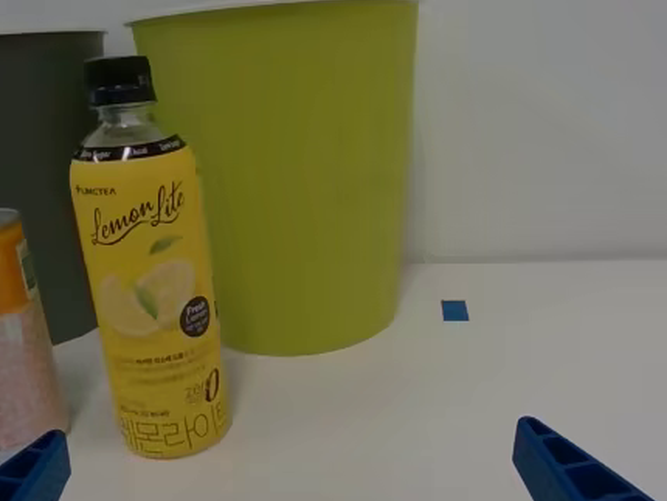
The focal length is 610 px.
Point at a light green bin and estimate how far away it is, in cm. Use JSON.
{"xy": [301, 145], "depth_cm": 36.6}
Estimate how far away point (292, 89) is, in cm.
34.9
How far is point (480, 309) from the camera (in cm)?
47.7
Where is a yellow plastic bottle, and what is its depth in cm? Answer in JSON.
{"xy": [138, 203], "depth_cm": 27.9}
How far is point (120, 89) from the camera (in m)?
0.274
